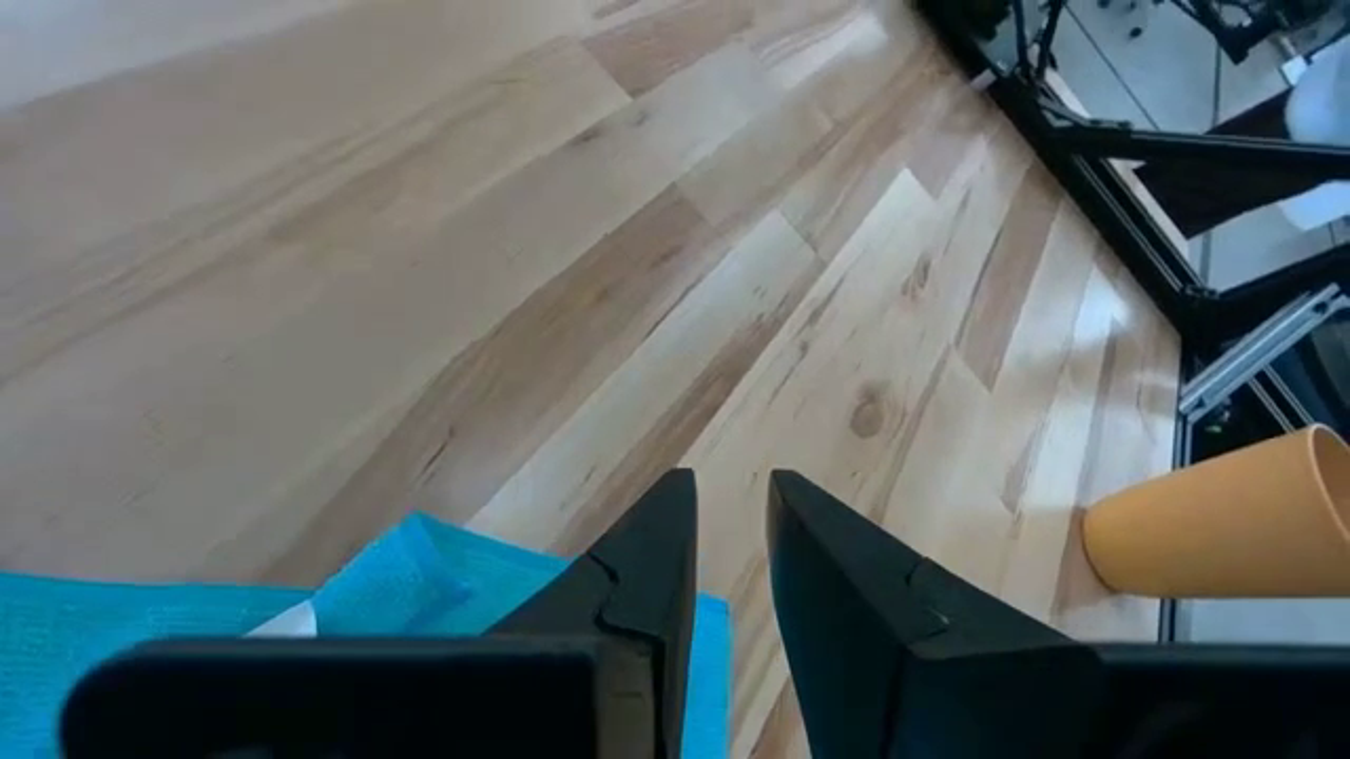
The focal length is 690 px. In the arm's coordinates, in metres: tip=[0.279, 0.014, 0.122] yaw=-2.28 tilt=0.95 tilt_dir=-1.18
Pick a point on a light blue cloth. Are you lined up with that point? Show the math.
Light blue cloth: at (433, 580)
Spot straight below the gripper: (488, 609)
Error right in the picture ≈ -0.021 m
Error up in the picture ≈ 0.004 m
Picture right, in the arm's axes = (cos(yaw), sin(yaw)) = (cos(-2.28), sin(-2.28)) = (-0.651, -0.759)
Picture up, in the arm's axes = (-sin(yaw), cos(yaw)) = (0.759, -0.651)
Move = error right × picture right + error up × picture up = -0.021 × (-0.651, -0.759) + 0.004 × (0.759, -0.651) = (0.017, 0.013) m
Goal = tip + move = (0.279, 0.014) + (0.017, 0.013) = (0.296, 0.027) m
Distance to move = √(0.017² + 0.013²) = 0.021 m
Lined up (within 0.02 m)? 0.021 ≥ 0.02, so no
